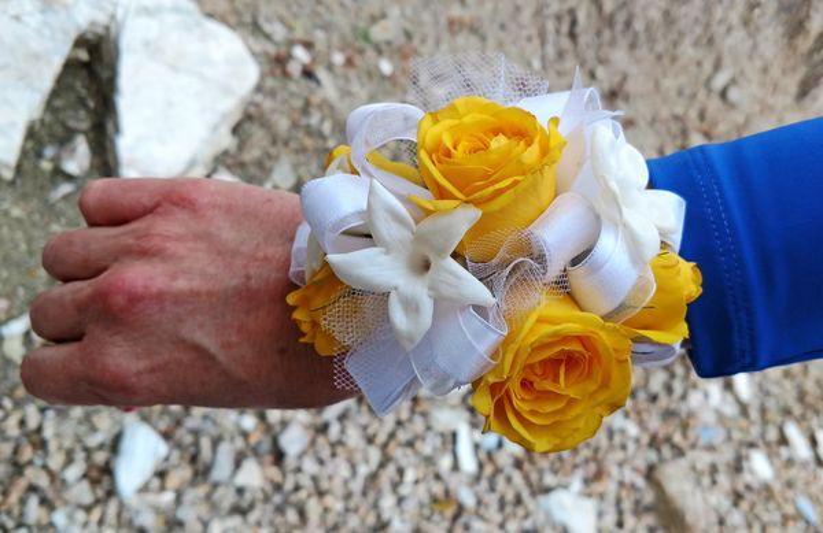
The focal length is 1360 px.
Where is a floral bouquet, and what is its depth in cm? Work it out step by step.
Location: (494, 252)
Edge pixels: (317, 178), (683, 339)
Apparent size = √((683 - 317)² + (339 - 178)²) = 400 px
True size ≈ 13.5 cm
Distance = focal length · true size / apparent size = 1360 · 13.5 / 400 = 45.9 cm
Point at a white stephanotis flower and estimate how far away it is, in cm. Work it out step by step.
Location: (412, 263)
Edge pixels: (368, 202), (467, 304)
Apparent size = √((467 - 368)² + (304 - 202)²) = 142 px
True size ≈ 4.7 cm
Distance = focal length · true size / apparent size = 1360 · 4.7 / 142 = 45.0 cm
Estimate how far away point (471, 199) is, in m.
0.442
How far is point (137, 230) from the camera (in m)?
0.572
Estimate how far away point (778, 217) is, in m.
0.510
